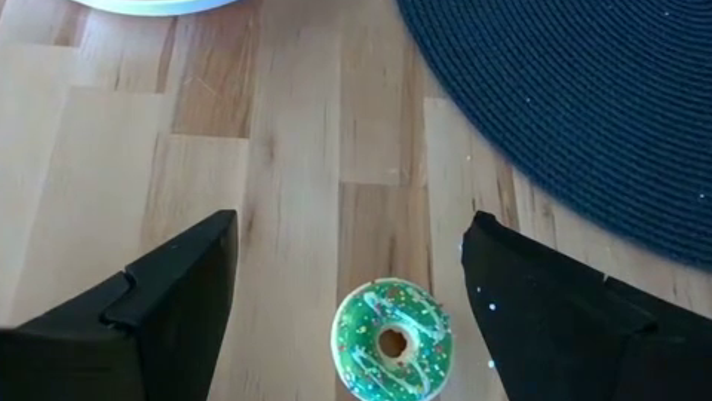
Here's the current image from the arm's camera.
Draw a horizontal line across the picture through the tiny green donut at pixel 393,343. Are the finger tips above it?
yes

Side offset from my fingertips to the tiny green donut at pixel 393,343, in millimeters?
22 mm right

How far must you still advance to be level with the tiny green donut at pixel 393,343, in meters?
0.062 m

